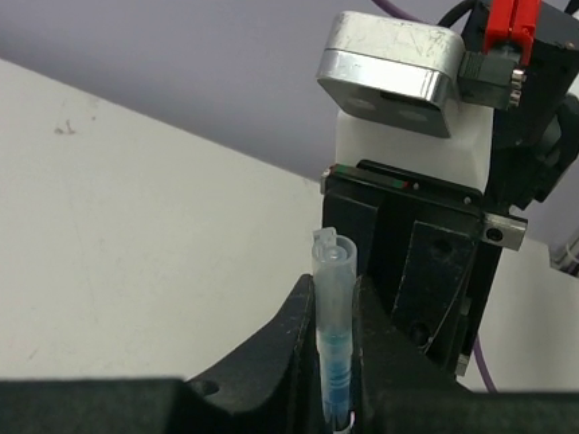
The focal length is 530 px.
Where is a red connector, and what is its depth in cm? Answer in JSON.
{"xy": [516, 7], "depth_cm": 15.9}
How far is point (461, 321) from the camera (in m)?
0.216
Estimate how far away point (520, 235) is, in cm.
18.8
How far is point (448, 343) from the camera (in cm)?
21.4
